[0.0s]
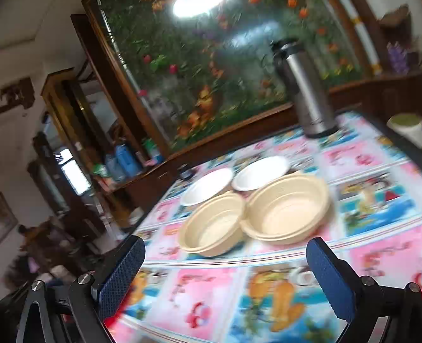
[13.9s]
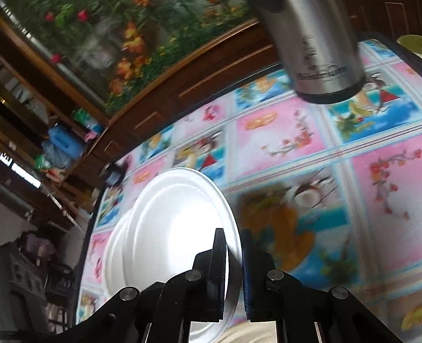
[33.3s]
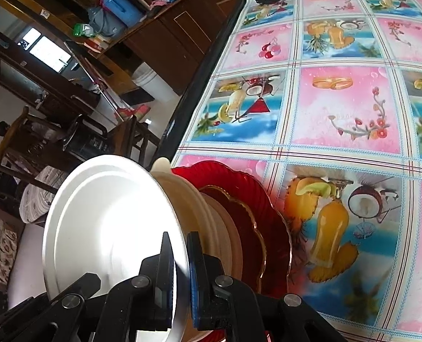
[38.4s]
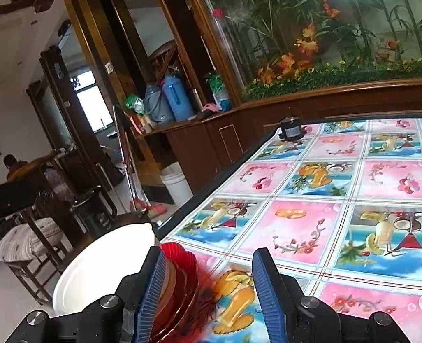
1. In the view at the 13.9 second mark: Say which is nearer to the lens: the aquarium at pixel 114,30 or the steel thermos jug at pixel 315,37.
the steel thermos jug
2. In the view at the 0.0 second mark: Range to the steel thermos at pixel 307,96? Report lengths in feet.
approx. 1.5 feet
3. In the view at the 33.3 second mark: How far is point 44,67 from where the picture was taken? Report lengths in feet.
approx. 8.3 feet
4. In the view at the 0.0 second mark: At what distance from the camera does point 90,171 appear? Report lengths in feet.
approx. 7.0 feet
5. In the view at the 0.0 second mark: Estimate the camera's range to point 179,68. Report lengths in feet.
approx. 4.6 feet
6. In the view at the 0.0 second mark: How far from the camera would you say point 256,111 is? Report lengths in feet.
approx. 4.5 feet
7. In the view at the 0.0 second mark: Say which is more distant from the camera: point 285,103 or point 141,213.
point 141,213
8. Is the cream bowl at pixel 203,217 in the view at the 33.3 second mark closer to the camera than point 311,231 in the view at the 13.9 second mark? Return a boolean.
true
